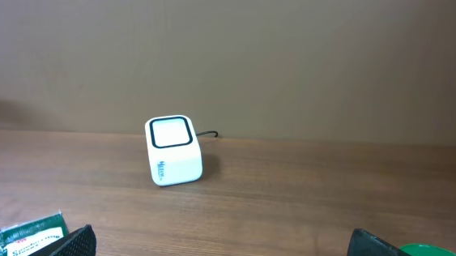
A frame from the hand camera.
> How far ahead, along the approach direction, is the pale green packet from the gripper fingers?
16.6 centimeters
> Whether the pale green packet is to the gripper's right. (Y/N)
N
